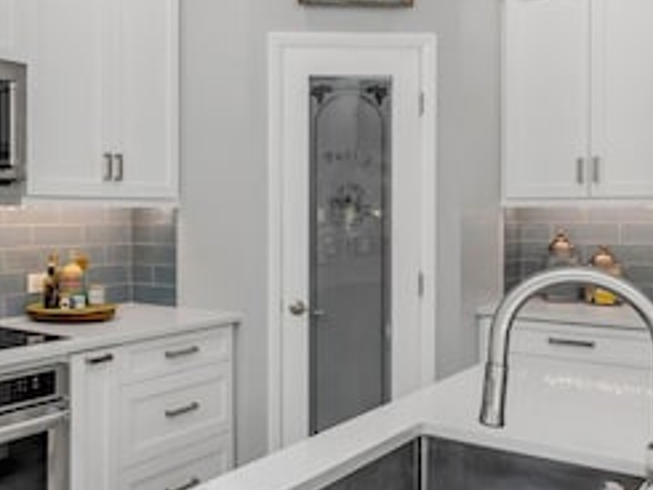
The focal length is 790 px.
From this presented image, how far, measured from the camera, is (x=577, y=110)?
12.0 feet

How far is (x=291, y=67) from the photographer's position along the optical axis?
327 centimetres

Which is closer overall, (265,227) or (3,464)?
(3,464)

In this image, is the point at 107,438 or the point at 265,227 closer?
the point at 107,438

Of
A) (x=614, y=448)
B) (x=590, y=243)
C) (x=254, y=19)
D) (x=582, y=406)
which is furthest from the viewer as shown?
(x=590, y=243)

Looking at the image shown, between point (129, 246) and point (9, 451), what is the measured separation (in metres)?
1.50

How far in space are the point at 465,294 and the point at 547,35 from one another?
1.19 metres

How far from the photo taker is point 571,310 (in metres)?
3.63

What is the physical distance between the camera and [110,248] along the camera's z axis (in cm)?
345

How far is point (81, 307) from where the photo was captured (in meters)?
2.93

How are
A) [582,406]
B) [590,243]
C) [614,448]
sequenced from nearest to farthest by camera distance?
[614,448] < [582,406] < [590,243]

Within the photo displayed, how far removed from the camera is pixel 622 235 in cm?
394

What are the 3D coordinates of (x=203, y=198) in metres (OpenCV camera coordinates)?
(-0.53, -0.20, 3.32)

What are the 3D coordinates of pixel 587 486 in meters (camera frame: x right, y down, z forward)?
(0.43, 0.41, 1.51)

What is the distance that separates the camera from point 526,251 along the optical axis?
414cm

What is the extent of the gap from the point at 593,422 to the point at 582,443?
0.53 ft

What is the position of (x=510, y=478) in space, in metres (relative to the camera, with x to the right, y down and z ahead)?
(0.32, 0.42, 1.57)

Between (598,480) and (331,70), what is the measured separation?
7.10ft

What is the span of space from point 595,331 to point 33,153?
2.24 meters

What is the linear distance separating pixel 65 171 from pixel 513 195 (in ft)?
6.59

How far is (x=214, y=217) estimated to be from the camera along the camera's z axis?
3.30 m

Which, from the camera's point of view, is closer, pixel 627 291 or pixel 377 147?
pixel 627 291

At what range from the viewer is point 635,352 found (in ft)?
10.9
